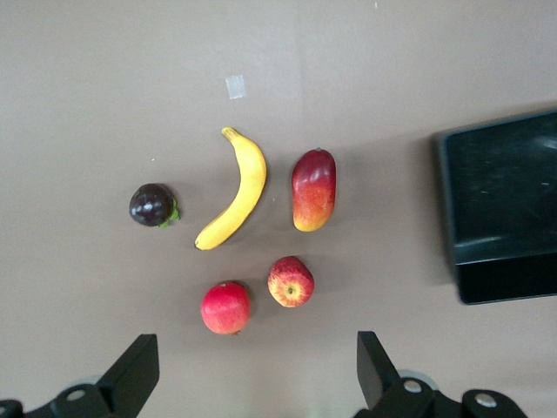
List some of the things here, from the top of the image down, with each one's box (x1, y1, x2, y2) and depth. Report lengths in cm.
white tape piece: [225, 75, 246, 99], 47.3 cm
black plastic tray: [435, 110, 557, 304], 51.8 cm
yellow banana: [195, 127, 266, 250], 47.5 cm
red apple: [292, 148, 336, 232], 45.9 cm
purple eggplant: [129, 184, 179, 228], 47.1 cm
red apple: [268, 256, 314, 307], 49.9 cm
red apple: [200, 282, 250, 334], 50.7 cm

